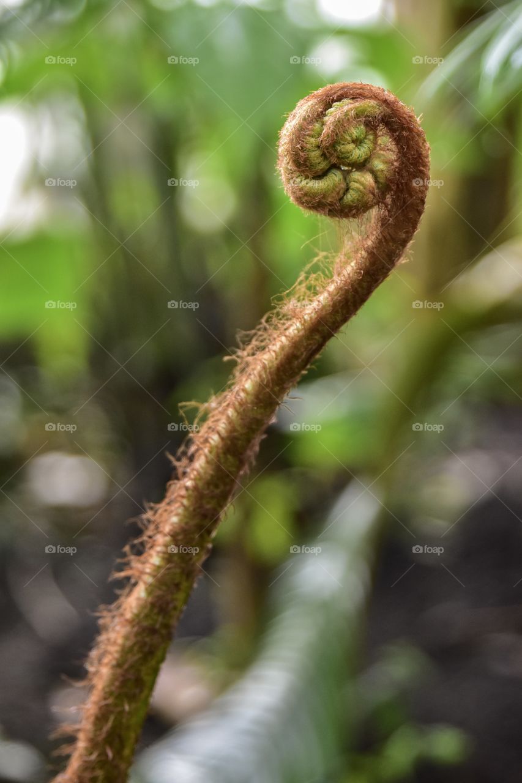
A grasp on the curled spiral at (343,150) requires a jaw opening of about 4 centimeters.
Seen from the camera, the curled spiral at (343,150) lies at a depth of 29 centimeters.
